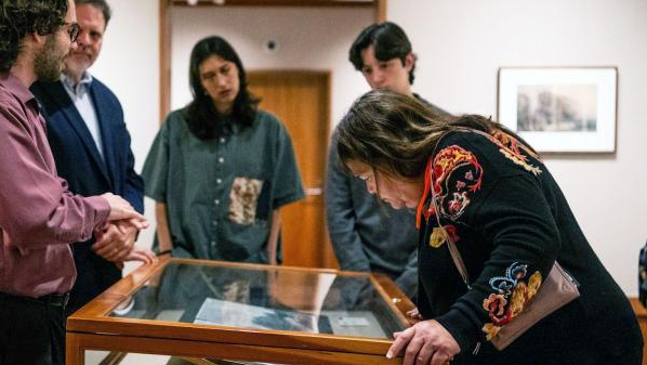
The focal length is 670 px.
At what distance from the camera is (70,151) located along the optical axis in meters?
2.05

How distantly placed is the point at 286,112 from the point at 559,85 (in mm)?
3627

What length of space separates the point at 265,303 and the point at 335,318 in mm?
221

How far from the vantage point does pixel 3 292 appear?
4.90ft

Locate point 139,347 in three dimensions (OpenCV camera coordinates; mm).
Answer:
(-354, 316, 1267)

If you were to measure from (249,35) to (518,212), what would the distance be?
20.0ft

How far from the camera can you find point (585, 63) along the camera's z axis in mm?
3876

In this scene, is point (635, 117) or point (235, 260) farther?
point (635, 117)

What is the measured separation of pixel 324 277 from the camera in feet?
7.09

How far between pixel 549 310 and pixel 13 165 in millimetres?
1094

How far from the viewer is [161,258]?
231 centimetres

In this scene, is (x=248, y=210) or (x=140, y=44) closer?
(x=248, y=210)

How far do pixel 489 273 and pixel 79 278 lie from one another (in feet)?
4.51

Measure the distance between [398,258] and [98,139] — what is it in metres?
1.16

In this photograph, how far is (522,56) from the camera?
3.85 meters

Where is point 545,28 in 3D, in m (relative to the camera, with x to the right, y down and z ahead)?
(1.26, -0.87, 3.85)

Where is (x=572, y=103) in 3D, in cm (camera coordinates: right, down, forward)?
(141, -45, 386)

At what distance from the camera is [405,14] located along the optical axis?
381 cm

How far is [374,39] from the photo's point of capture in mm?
2550

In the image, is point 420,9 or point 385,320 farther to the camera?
point 420,9

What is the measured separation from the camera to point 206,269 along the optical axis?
215cm

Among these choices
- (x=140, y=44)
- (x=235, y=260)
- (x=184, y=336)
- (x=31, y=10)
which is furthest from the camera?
(x=140, y=44)

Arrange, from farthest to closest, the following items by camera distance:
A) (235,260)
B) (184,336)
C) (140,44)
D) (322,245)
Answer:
(322,245) → (140,44) → (235,260) → (184,336)
